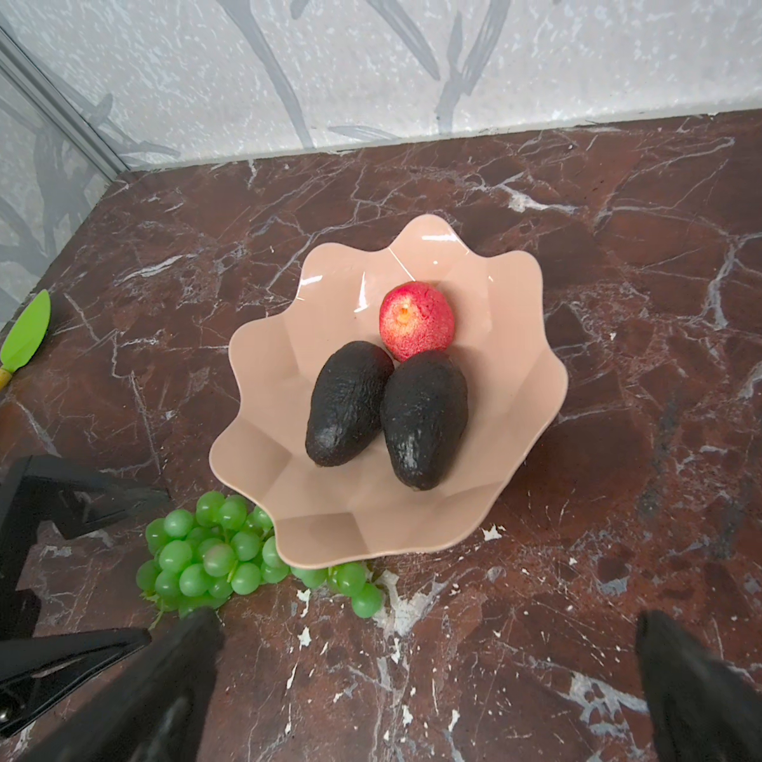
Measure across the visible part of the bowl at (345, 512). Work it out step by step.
Physical size ≈ 23.9 cm
Edges: (217, 437), (552, 351)
Apparent size = √((552 − 217)² + (437 − 351)²) = 346 px
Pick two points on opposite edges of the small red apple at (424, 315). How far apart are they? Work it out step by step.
Physical size ≈ 5.5 cm
Edges: (379, 329), (451, 308)
Apparent size = √((451 − 379)² + (329 − 308)²) = 75 px
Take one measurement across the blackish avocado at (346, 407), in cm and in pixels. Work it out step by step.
Physical size ≈ 8.6 cm
Edges: (334, 465), (361, 341)
Apparent size = √((361 − 334)² + (465 − 341)²) = 127 px
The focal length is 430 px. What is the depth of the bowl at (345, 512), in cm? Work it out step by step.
Distance from the camera = focal length × physical size ÷ apparent size = 430 × 23.9 ÷ 346 = 29.7 cm
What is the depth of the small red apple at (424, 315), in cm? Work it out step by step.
Distance from the camera = focal length × physical size ÷ apparent size = 430 × 5.5 ÷ 75 = 31.5 cm
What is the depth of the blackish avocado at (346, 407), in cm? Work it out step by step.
Distance from the camera = focal length × physical size ÷ apparent size = 430 × 8.6 ÷ 127 = 29.1 cm
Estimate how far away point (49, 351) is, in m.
0.531
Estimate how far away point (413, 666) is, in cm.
26.6
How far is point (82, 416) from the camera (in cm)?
45.8
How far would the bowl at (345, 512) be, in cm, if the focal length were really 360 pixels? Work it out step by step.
Distance from the camera = focal length × physical size ÷ apparent size = 360 × 23.9 ÷ 346 = 24.9 cm
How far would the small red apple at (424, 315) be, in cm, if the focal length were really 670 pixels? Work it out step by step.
Distance from the camera = focal length × physical size ÷ apparent size = 670 × 5.5 ÷ 75 = 49.1 cm
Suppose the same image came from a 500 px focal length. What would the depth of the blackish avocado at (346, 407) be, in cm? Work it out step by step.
Distance from the camera = focal length × physical size ÷ apparent size = 500 × 8.6 ÷ 127 = 33.9 cm
